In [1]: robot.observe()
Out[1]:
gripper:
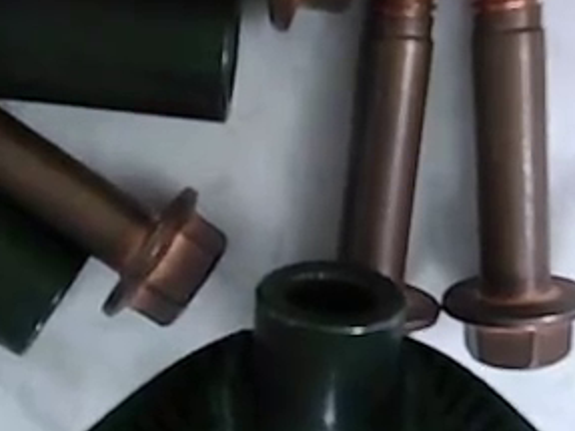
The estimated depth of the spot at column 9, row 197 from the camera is 4.8 in.
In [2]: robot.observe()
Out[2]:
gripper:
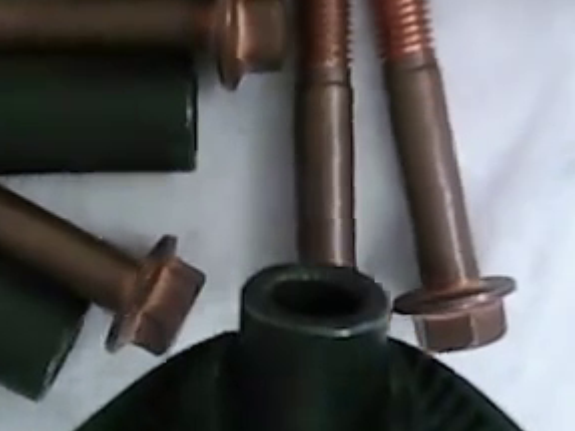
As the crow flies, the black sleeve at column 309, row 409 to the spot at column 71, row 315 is 1.8 in.
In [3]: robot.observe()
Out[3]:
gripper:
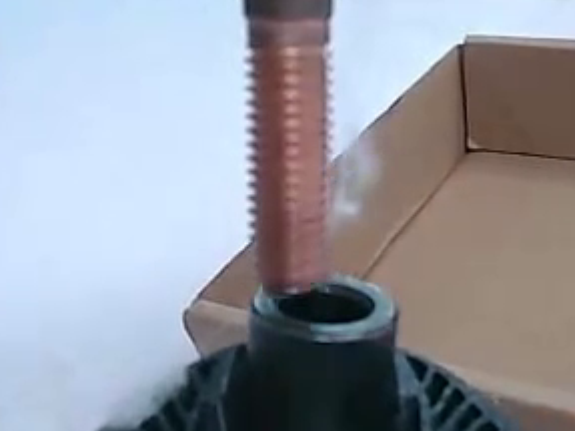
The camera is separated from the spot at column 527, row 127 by 11.6 in.
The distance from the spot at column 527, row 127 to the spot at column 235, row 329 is 5.8 in.
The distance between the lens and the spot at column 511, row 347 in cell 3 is 9.0 in.
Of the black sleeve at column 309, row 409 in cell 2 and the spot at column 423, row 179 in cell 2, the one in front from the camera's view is the black sleeve at column 309, row 409 in cell 2.
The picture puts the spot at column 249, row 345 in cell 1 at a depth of 4.9 in.
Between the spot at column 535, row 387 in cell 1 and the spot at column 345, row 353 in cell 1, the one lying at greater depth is the spot at column 535, row 387 in cell 1.
